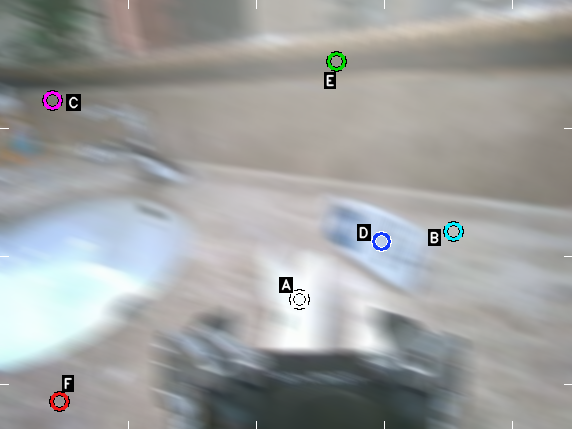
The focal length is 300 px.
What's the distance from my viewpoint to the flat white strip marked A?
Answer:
254 millimetres, roughly.
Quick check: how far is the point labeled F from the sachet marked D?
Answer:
Straight line: 316 millimetres.
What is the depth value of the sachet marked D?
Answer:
Close to 319 millimetres.
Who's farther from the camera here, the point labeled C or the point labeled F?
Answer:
The farther one is the point labeled C.
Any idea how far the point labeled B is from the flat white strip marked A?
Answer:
228 millimetres or so.
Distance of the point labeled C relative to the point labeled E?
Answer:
About 836 millimetres, straight-line.
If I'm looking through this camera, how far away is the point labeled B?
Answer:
It's about 364 millimetres away.
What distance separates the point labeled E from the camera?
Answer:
443 millimetres.
